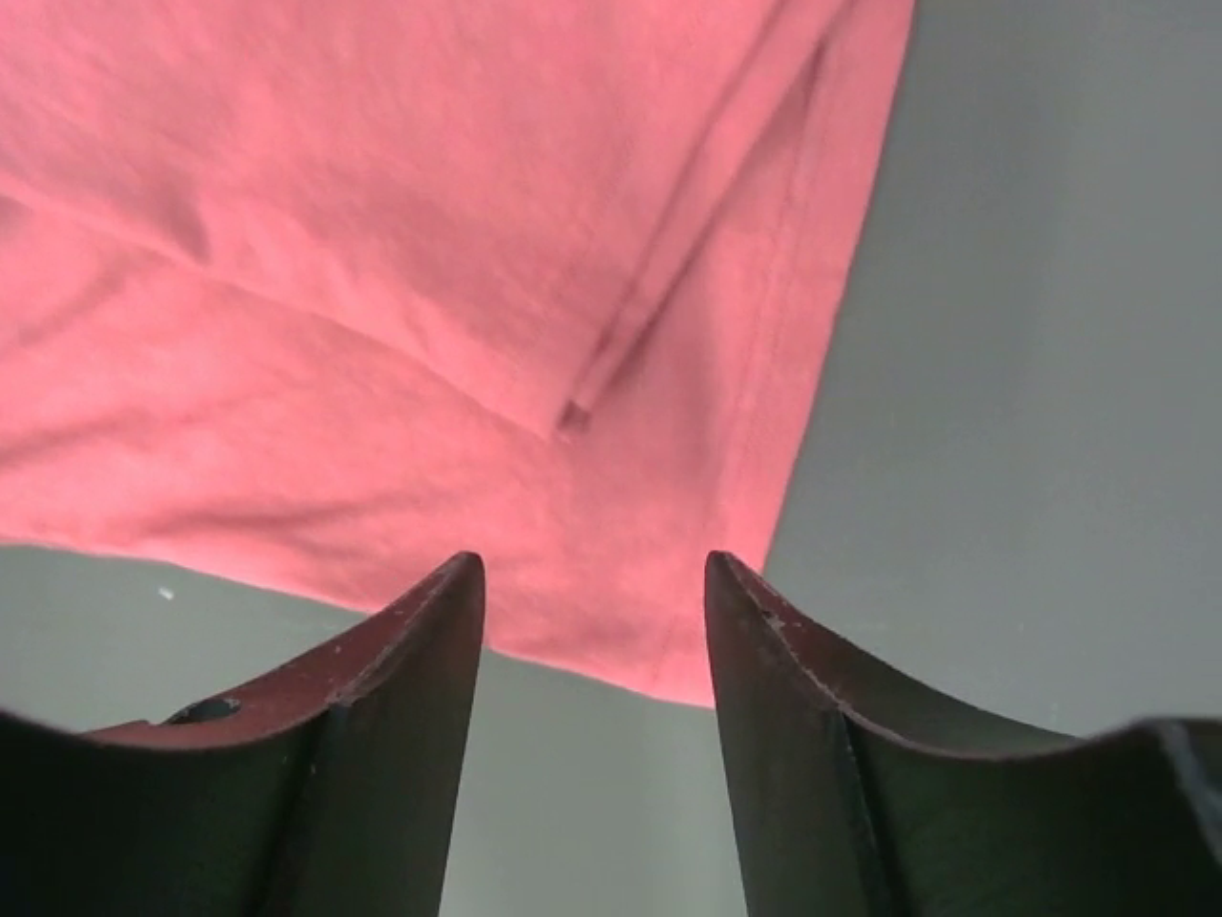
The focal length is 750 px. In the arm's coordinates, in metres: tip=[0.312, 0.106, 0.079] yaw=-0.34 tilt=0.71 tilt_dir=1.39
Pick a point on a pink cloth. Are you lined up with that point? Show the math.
Pink cloth: pixel (384, 285)
Where the gripper would land if lowered straight down: (626, 496)
Offset right in the image ≈ -0.067 m
Offset up in the image ≈ 0.059 m
Image right, in the arm's axes = (cos(yaw), sin(yaw)) = (cos(-0.34), sin(-0.34)) = (0.943, -0.333)
Image up, in the arm's axes = (-sin(yaw), cos(yaw)) = (0.333, 0.943)
Move = offset right × image right + offset up × image up = -0.067 × (0.943, -0.333) + 0.059 × (0.333, 0.943) = (-0.044, 0.078) m
New position = tip + move = (0.312, 0.106) + (-0.044, 0.078) = (0.268, 0.184) m
Length of the move = √((-0.044)² + 0.078²) = 0.090 m
Lined up (within 0.02 m)? 0.090 ≥ 0.02, so no
